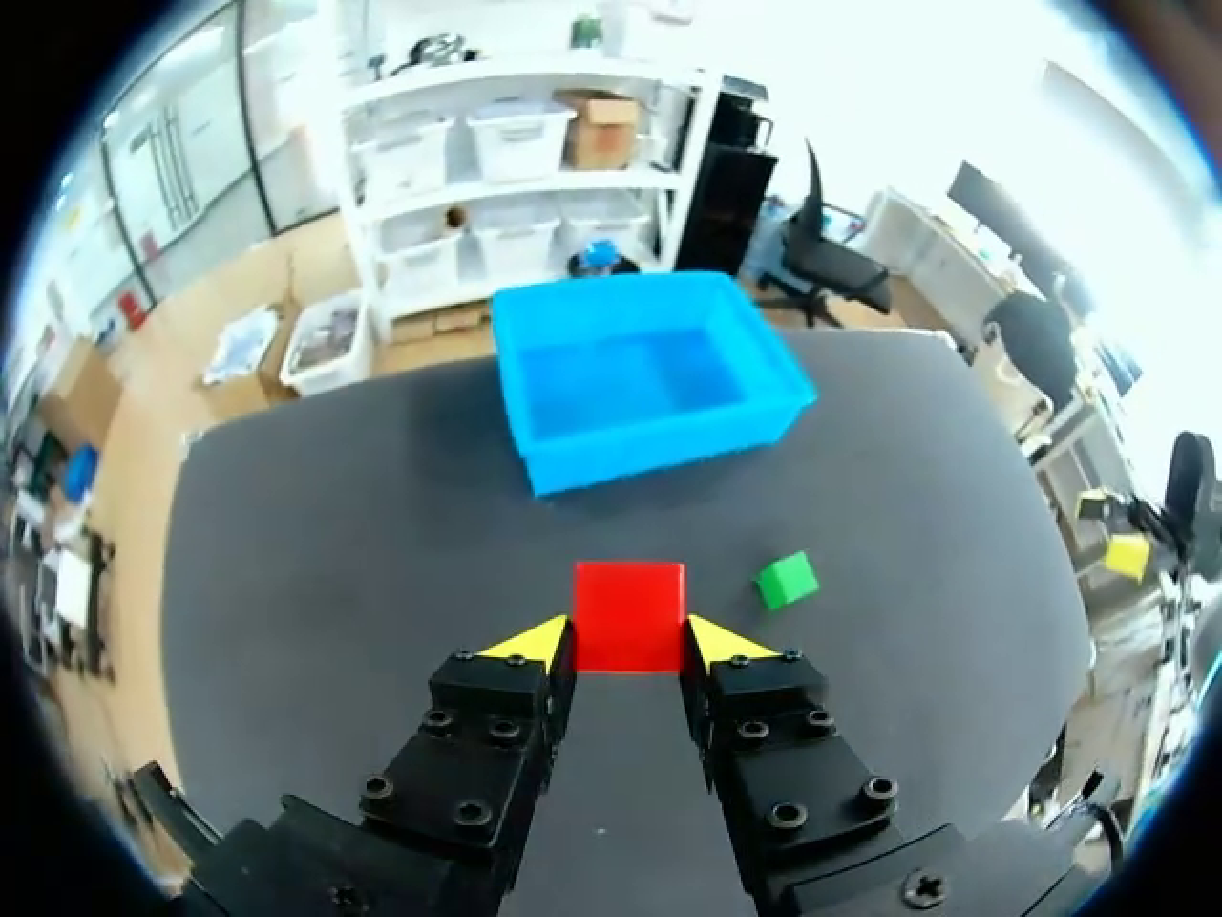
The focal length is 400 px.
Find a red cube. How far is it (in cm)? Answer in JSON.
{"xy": [629, 616], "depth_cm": 11.0}
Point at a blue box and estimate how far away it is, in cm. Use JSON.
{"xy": [650, 440], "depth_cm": 27.6}
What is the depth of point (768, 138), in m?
1.19
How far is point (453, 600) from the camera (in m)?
0.24
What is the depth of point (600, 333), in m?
0.38
